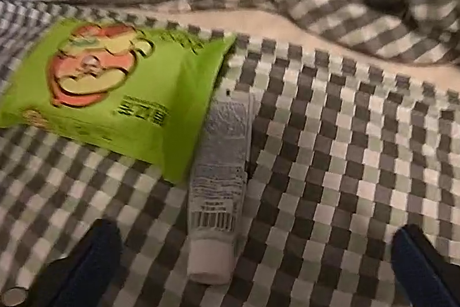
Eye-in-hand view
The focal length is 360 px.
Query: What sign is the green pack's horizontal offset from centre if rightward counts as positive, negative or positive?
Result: negative
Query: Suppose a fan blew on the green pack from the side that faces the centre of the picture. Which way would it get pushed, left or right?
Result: left
